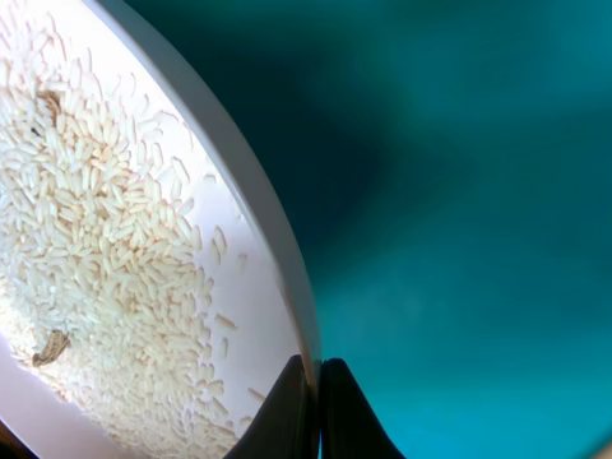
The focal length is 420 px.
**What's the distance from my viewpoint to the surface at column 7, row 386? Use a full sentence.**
Along the camera's viewing axis, the surface at column 7, row 386 is 0.162 m out.

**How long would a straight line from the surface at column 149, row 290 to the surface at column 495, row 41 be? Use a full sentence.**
Going straight from the surface at column 149, row 290 to the surface at column 495, row 41 covers 0.128 m.

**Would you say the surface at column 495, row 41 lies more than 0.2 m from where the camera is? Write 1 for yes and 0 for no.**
0

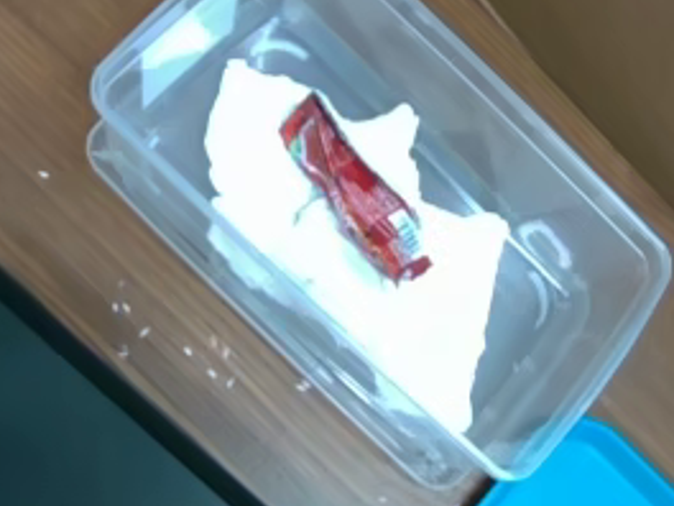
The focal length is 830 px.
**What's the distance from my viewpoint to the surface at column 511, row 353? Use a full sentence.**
Along the camera's viewing axis, the surface at column 511, row 353 is 0.568 m out.

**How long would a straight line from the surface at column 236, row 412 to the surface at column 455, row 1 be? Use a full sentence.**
Going straight from the surface at column 236, row 412 to the surface at column 455, row 1 covers 0.353 m.

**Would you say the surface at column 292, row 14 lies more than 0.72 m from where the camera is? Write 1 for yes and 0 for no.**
0

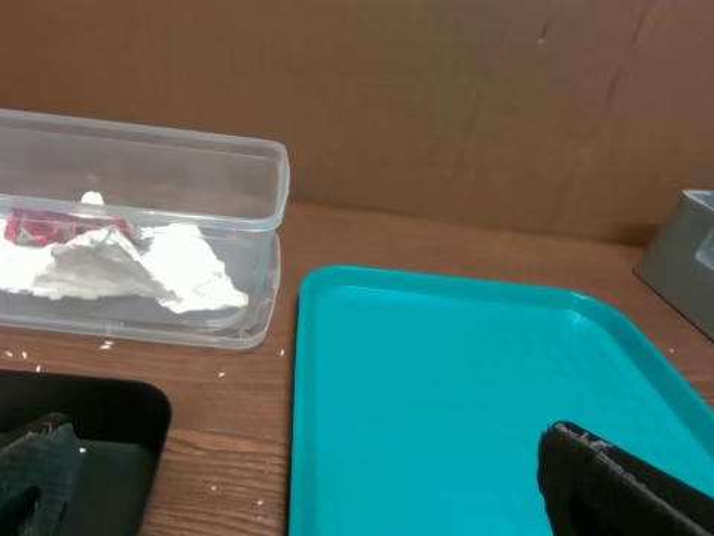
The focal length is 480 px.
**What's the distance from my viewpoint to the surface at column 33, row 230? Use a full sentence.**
Along the camera's viewing axis, the surface at column 33, row 230 is 0.303 m out.

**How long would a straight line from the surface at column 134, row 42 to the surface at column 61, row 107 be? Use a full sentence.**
Going straight from the surface at column 134, row 42 to the surface at column 61, row 107 covers 0.130 m.

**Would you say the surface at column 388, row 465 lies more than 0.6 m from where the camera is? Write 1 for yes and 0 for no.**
0

